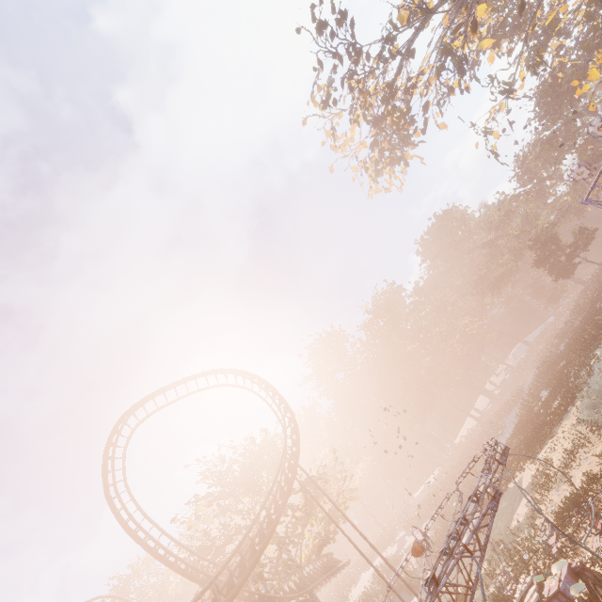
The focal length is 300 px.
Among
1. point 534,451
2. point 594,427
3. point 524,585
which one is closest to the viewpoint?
point 524,585

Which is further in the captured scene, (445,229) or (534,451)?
(445,229)

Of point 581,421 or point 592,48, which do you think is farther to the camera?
point 592,48

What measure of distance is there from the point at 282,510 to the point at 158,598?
180 feet

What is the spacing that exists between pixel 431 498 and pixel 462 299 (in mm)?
49304

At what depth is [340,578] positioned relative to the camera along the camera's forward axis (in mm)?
58781

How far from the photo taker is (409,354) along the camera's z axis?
61.8 m

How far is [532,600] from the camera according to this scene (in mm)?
9633

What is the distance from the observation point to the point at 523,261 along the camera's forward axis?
175 feet

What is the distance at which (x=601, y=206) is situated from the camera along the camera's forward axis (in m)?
16.8

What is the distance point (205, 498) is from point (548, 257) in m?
48.4

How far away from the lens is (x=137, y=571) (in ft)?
195

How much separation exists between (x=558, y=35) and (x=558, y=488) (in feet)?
141

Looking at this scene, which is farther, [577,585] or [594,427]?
[594,427]

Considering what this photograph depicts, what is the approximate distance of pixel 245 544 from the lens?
24.5 meters

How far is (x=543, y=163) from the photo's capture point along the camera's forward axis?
174 feet

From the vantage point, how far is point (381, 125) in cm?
2498

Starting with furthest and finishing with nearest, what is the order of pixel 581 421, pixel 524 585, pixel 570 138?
pixel 570 138, pixel 581 421, pixel 524 585

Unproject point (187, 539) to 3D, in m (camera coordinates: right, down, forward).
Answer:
(-10.03, 21.09, 26.62)

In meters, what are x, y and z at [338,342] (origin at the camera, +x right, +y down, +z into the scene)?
(9.47, 10.66, 76.69)

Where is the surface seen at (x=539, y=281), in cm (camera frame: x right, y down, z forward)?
(4523, -366, 5709)

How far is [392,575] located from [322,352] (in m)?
46.3

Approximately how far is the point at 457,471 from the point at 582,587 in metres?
49.5
